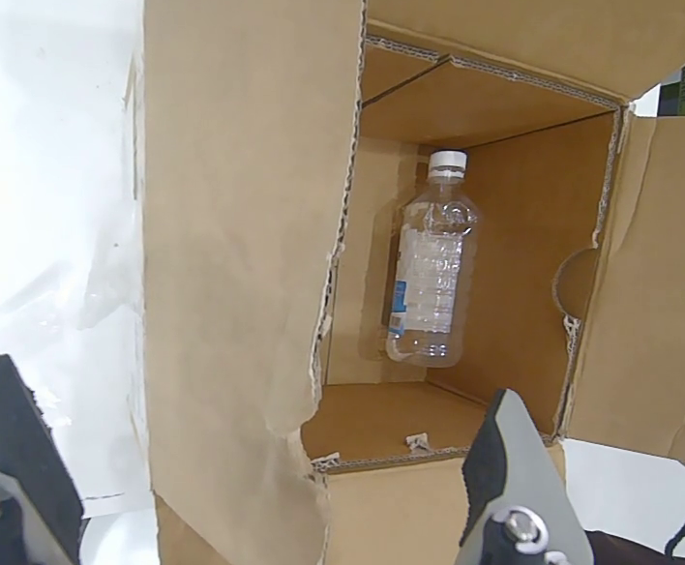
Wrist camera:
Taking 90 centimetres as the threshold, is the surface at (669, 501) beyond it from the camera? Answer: yes
